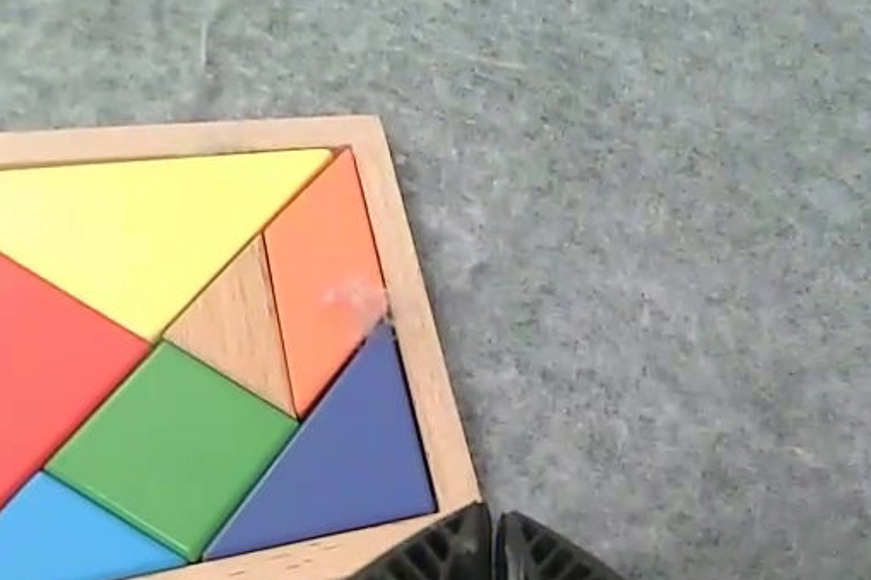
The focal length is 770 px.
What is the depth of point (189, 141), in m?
0.20
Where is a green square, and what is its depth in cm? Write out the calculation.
Position in the image: (180, 442)
Endpoints: (126, 519), (217, 374)
Size in pixels = sqrt((217 - 126)^2 + (519 - 374)^2) = 171 px
Real size: about 3.6 cm
Depth = focal length * real size / size in pixels = 770 * 3.6 / 171 = 16.2 cm
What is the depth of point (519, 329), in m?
0.20
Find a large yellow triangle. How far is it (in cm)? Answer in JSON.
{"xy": [130, 236], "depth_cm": 18.7}
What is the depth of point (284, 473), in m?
0.17
